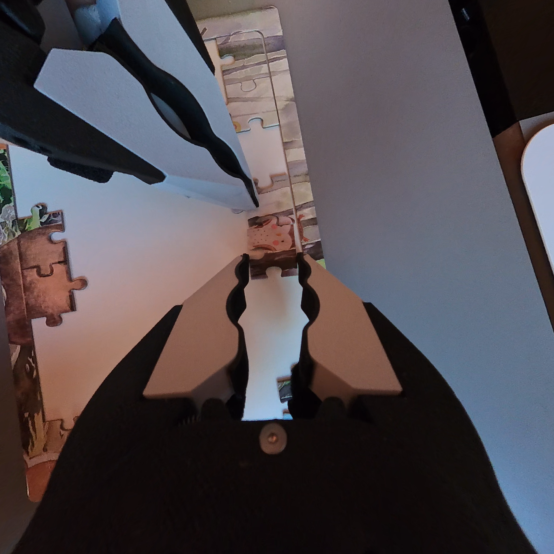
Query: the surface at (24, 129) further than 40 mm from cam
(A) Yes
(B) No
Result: (A)
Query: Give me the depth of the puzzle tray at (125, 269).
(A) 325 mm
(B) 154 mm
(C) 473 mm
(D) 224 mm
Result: (B)
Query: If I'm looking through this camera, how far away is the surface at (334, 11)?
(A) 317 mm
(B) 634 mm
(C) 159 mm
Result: (C)
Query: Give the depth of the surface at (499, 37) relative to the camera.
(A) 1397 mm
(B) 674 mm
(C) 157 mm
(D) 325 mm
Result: (C)
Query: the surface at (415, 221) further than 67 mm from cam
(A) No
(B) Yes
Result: (B)
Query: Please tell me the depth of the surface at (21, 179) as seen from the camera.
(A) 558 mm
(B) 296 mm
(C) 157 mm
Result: (C)
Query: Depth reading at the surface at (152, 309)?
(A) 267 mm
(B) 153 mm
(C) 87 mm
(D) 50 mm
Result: (B)
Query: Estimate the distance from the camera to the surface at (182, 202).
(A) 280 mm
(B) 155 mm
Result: (B)
